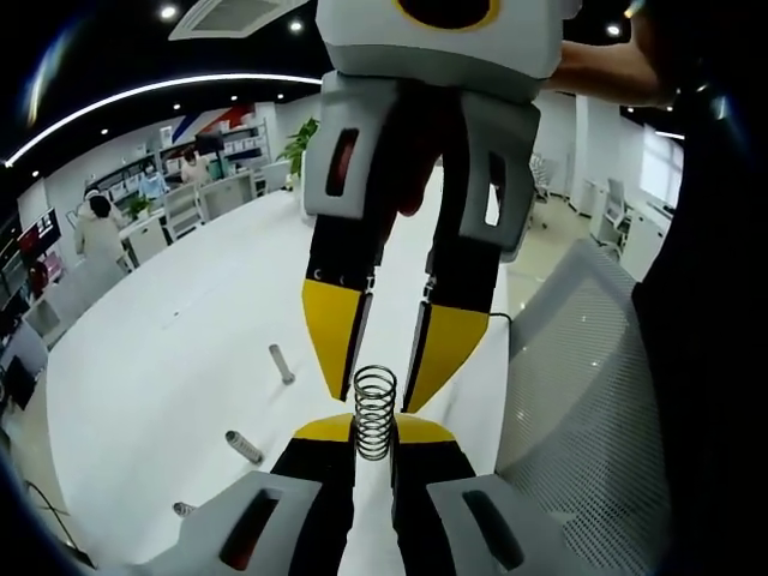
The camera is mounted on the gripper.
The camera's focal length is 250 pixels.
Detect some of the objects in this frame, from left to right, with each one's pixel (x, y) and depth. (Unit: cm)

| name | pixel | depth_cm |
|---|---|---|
| white office chair | [183, 211] | 212.8 |
| black monitor | [211, 142] | 285.4 |
| white office chair | [275, 174] | 140.6 |
| green potted plant | [293, 153] | 71.3 |
| white office chair | [543, 171] | 232.2 |

